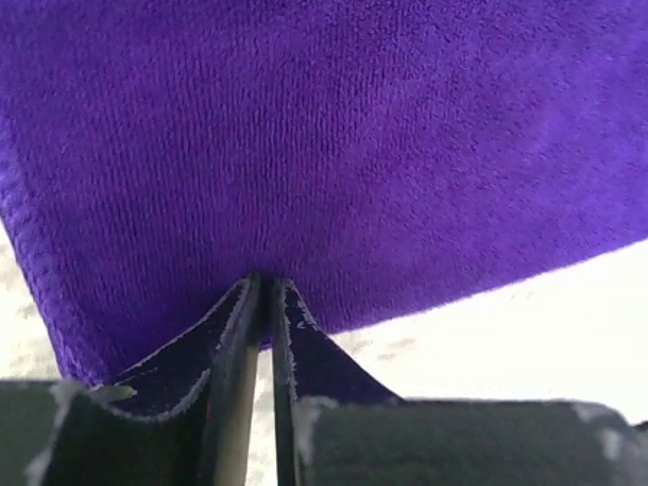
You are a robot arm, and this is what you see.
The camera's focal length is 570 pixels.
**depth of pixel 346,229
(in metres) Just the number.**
0.153

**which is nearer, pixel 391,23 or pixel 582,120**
pixel 391,23

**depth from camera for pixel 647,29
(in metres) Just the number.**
0.164

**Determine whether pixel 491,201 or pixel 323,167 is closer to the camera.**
pixel 323,167

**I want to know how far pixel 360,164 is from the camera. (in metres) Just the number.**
0.145

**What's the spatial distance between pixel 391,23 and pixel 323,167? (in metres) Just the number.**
0.037

